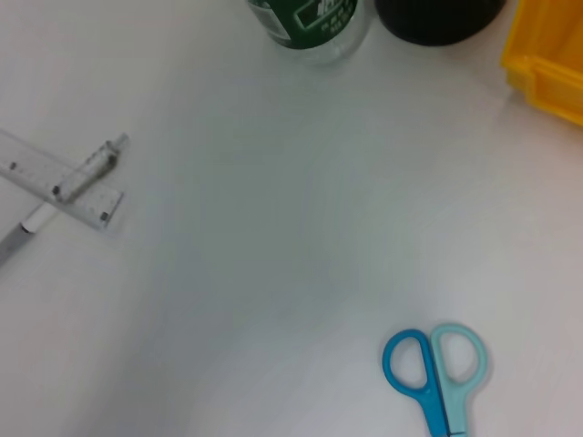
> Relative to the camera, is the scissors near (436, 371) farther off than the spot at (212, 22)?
No
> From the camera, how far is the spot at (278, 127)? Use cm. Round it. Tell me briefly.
Roughly 35 cm.
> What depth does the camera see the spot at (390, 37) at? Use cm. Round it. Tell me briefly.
It's about 34 cm away.
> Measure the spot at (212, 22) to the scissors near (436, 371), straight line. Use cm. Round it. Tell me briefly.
Somewhere around 26 cm.
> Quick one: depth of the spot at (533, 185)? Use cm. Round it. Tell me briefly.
Estimated at 30 cm.
